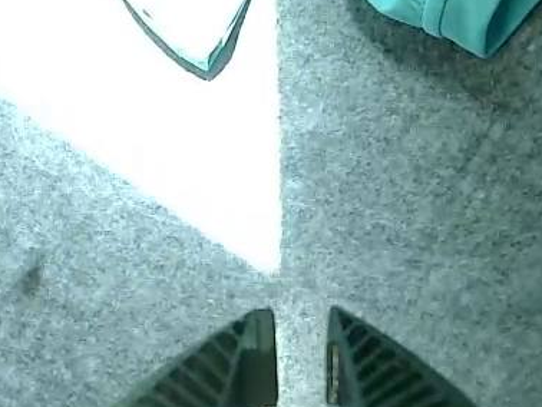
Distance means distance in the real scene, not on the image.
Q: Checking: how far is the spot at pixel (399, 207) from the spot at pixel (49, 172)?
A: About 15.3 cm
Q: Please determine how far apart the spot at pixel (194, 121) and the spot at pixel (489, 238) are.
A: About 13.3 cm
Q: Quick check: how far is the spot at pixel (260, 171) from the spot at pixel (155, 280)?
A: About 6.5 cm
Q: What distance is the spot at pixel (98, 12) from the camera at?
A: About 29.2 cm
